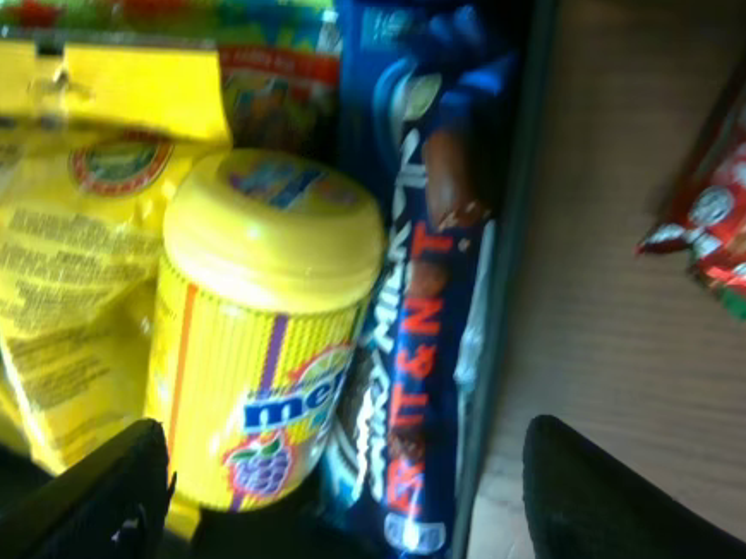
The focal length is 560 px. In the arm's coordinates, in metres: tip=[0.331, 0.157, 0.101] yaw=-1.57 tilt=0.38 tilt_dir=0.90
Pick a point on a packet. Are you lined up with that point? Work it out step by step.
Packet: at (722, 223)
Going straight down, the gripper lands at: (390, 372)
Error right in the picture ~ 0.079 m
Error up in the picture ~ 0.034 m
Picture right, in the arm's axes = (cos(yaw), sin(yaw)) = (cos(-1.57), sin(-1.57)) = (0.001, -1.000)
Picture up, in the arm's axes = (-sin(yaw), cos(yaw)) = (1.000, 0.001)
Move = error right * picture right + error up * picture up = 0.079 * (0.001, -1.000) + 0.034 * (1.000, 0.001) = (0.034, -0.079) m
Goal = tip + move = (0.331, 0.157) + (0.034, -0.079) = (0.365, 0.078) m
Distance to move = sqrt(0.034**2 + (-0.079)**2) = 0.086 m
Lined up (within 0.02 m)? 0.086 >= 0.02, so no
